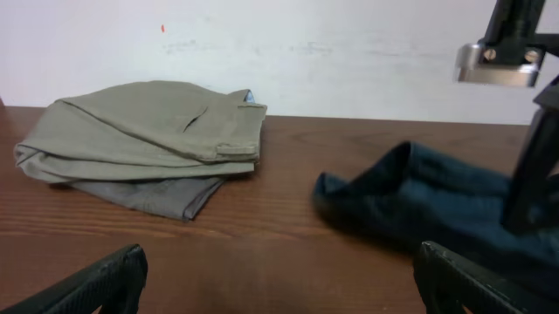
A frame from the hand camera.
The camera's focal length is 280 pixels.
- tool tip to the pale grey garment near (154, 130) (millimeters): 344
